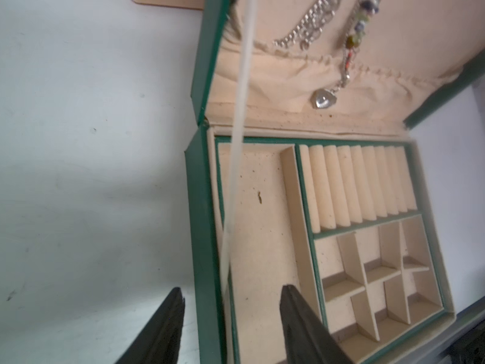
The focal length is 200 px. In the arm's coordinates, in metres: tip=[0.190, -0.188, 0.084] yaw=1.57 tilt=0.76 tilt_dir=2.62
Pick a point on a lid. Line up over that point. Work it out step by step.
Lid: at (417, 49)
Where the gripper would land: (226, 287)
Offset right in the image ≈ 0.129 m
Offset up in the image ≈ 0.142 m
Image right, in the arm's axes = (cos(yaw), sin(yaw)) = (cos(1.57), sin(1.57)) = (0.001, 1.000)
Image up, in the arm's axes = (-sin(yaw), cos(yaw)) = (-1.000, 0.001)
Move = offset right * image right + offset up * image up = 0.129 * (0.001, 1.000) + 0.142 * (-1.000, 0.001) = (-0.142, 0.129) m
Target = tip + move = (0.190, -0.188) + (-0.142, 0.129) = (0.048, -0.059) m
Distance to move = sqrt((-0.142)^2 + 0.129^2) = 0.192 m
Lined up to begin with (within 0.02 m)? 0.192 >= 0.02, so no
